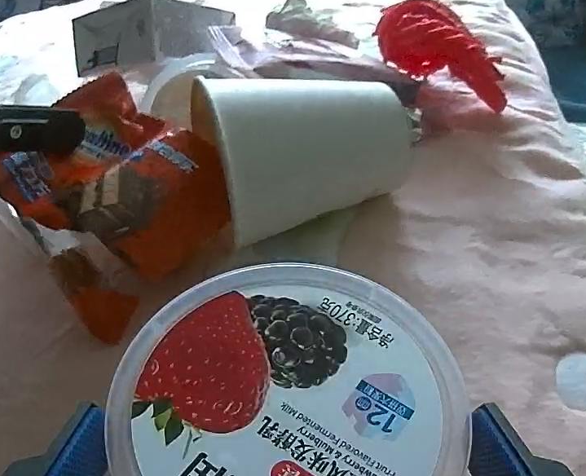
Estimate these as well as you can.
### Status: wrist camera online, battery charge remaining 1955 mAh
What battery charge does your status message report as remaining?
1955 mAh

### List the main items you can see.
Round tub, white cup, orange wrapper, red object, box, pale cloth

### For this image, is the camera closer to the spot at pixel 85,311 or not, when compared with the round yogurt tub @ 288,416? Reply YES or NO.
NO.

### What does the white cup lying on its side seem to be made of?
It looks like it is made of paper.

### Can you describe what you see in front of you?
I see a round tub with a strawberry and a dark berry printed on its lid, close to me. Behind it are a white cup on its side and a crumpled orange snack wrapper, with a shiny red object, a box and more packaging further back. Everything rests on a pale pinkish, wrinkled cloth.

